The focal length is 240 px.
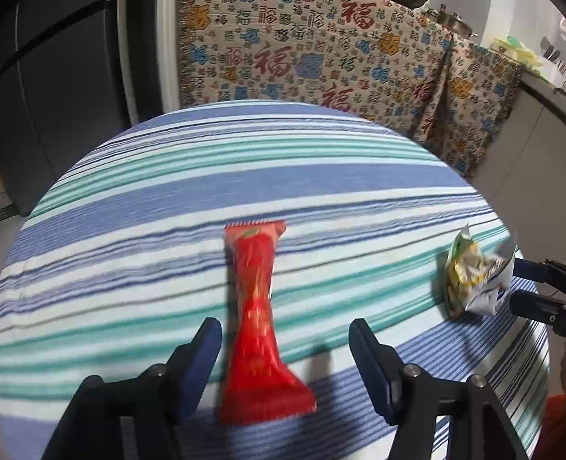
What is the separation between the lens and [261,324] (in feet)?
0.385

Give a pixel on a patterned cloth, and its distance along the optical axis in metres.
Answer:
[327, 61], 0.666 metres

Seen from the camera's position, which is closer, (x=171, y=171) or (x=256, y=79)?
(x=171, y=171)

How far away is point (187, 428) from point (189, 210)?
171mm

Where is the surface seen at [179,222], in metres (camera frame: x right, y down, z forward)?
(-0.088, -0.008, 0.192)

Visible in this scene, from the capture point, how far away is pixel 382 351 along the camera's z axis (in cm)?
8.2

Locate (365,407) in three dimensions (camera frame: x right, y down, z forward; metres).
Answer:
(0.052, 0.108, 0.113)

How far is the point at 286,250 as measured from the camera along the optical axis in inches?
7.30

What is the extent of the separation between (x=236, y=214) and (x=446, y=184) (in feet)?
1.009

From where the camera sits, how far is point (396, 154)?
0.327 metres

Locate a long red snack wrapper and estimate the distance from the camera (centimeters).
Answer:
(259, 331), 11.4 centimeters

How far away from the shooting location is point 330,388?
4.74 inches

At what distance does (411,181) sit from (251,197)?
21.1cm

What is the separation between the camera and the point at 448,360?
0.133m

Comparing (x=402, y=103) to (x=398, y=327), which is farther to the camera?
(x=402, y=103)

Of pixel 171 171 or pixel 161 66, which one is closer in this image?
pixel 171 171

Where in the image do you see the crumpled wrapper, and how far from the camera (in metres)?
[474,275], 0.149 metres

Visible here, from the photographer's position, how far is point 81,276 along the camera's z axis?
14.4cm

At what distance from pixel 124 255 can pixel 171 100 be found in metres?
0.737

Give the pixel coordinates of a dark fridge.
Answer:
(50, 81)

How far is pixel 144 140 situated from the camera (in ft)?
0.919
